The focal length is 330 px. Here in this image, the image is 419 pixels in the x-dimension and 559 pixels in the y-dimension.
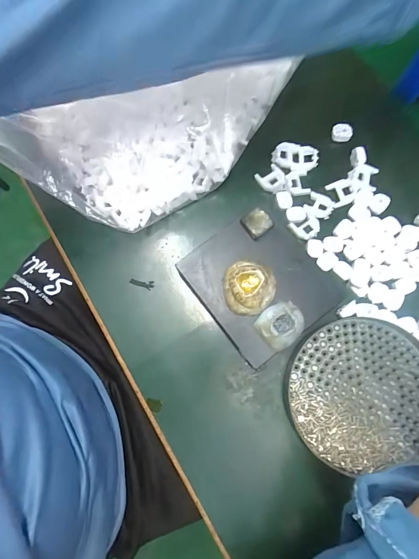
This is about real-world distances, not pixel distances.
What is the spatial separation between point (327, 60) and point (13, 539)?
47.7cm

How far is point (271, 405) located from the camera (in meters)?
0.261

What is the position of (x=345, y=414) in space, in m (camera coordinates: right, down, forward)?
(0.103, 0.102, 0.246)

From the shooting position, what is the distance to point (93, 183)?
28.8 cm

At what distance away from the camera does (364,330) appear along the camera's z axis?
26.1cm

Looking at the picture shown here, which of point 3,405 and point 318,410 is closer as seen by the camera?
point 318,410

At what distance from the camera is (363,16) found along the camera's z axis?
199mm

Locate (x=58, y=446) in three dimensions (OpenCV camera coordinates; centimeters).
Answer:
(-14.5, 16.1, 31.2)

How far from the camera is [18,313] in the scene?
44.8cm

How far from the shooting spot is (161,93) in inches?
10.31

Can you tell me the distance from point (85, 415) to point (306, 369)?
0.820ft

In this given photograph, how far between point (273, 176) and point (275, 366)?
0.545ft

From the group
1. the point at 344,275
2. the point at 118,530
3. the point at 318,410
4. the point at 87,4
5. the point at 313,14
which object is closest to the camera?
the point at 87,4

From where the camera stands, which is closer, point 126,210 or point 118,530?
point 126,210

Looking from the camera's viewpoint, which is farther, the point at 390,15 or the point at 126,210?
the point at 126,210

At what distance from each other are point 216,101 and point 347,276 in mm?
190

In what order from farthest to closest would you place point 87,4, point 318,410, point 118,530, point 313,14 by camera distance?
point 118,530 > point 318,410 > point 313,14 > point 87,4

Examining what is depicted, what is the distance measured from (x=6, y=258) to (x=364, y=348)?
4.431ft

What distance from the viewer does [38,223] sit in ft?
3.992

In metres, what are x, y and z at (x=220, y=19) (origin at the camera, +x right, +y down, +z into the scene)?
(0.006, -0.140, 0.181)

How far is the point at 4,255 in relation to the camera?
1.252 metres

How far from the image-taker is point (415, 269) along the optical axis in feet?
0.899

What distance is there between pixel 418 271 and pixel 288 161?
0.146m
